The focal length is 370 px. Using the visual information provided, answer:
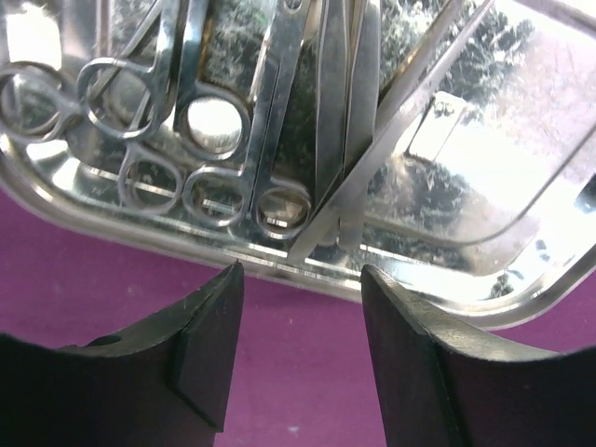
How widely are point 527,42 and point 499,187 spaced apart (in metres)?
0.053

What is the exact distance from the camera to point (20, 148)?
136mm

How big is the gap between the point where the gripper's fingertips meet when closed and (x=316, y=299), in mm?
38

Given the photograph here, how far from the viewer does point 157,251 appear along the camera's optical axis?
0.521 feet

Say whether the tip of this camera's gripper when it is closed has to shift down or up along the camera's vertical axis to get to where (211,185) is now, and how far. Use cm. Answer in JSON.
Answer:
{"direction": "up", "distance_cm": 3.5}

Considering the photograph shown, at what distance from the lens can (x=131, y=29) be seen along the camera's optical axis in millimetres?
113

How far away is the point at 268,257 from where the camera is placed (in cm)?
16.5

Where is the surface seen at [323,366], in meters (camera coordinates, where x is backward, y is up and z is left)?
(-0.215, -0.080, -0.011)

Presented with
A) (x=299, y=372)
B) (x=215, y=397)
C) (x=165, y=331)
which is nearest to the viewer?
(x=165, y=331)

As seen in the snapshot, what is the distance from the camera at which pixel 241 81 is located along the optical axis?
0.122m

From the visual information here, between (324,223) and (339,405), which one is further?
(339,405)

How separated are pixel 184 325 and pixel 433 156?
105 mm

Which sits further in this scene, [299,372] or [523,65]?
[299,372]

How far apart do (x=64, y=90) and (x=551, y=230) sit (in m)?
0.198

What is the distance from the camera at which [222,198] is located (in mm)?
149

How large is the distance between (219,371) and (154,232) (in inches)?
2.95

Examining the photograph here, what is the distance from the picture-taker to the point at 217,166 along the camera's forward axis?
140 millimetres

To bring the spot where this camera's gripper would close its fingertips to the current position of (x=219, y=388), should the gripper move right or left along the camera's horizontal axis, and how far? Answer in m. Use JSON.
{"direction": "left", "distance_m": 0.024}

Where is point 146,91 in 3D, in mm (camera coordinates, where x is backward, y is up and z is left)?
(-123, 47, 54)

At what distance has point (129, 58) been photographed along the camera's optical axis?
0.385ft

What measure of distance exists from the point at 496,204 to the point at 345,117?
2.92 inches

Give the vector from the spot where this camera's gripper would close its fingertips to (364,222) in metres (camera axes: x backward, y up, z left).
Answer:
(-0.006, 0.021, -0.026)

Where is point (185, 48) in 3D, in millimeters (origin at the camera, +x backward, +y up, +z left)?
(-115, 57, 38)

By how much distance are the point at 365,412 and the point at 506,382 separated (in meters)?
0.223

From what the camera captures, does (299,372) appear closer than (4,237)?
No

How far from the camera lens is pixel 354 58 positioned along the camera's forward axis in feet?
0.384

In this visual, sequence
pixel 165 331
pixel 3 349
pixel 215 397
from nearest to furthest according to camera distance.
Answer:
pixel 3 349, pixel 165 331, pixel 215 397
